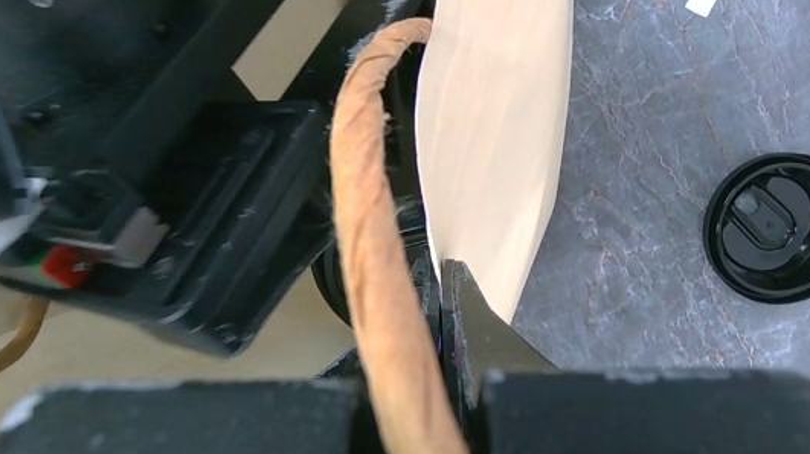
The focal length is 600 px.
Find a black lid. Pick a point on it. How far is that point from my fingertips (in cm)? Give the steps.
Where the fingertips would meet: at (444, 275), depth ≈ 14.9 cm
Black lid: at (781, 232), depth ≈ 36.1 cm
Ahead = object depth - fingertip depth = 36.1 - 14.9 = 21.2 cm
Right of the fingertips ≈ 20.3 cm
Down from the fingertips ≈ 0.4 cm
Distance = √(ahead² + right² + down²) = √(21.2² + 20.3² + 0.4²) = 29.4 cm
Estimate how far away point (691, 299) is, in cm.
37.2
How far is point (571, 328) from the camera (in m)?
0.379
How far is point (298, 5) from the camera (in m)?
0.369
